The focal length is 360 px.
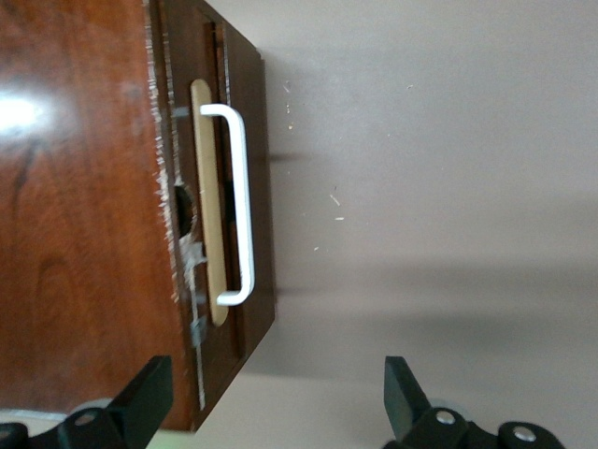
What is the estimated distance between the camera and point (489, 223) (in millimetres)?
403

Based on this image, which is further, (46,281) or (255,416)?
(255,416)

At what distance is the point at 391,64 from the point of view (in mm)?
395

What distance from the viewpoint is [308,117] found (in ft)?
1.392

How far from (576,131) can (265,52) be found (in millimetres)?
345

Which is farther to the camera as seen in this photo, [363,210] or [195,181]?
[363,210]

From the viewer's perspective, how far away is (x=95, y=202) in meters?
0.261

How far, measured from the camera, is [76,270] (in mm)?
276

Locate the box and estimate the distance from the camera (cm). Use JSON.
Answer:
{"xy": [75, 235], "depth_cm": 27.0}

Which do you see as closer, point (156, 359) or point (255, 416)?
point (156, 359)

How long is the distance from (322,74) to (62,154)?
27.8 centimetres

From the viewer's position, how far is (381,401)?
0.469m

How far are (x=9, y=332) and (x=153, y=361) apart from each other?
247 millimetres

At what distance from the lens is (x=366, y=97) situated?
16.02 inches

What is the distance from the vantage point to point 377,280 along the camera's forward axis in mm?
442

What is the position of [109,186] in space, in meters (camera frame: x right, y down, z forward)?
(-0.137, -0.030, 0.256)

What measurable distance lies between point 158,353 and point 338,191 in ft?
0.856

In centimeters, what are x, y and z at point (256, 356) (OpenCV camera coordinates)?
(-6.2, 17.6, 49.6)

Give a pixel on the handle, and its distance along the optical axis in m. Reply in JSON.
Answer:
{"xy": [238, 201], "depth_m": 0.293}
